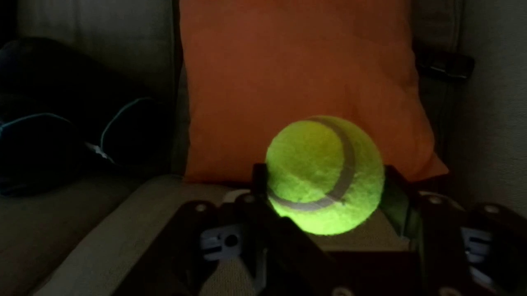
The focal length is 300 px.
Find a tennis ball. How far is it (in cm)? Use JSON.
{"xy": [321, 164], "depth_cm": 14.6}
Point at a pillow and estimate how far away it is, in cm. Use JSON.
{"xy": [296, 82], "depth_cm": 42.1}
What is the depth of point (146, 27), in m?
0.686
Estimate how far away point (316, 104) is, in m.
0.413
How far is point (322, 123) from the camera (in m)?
0.158
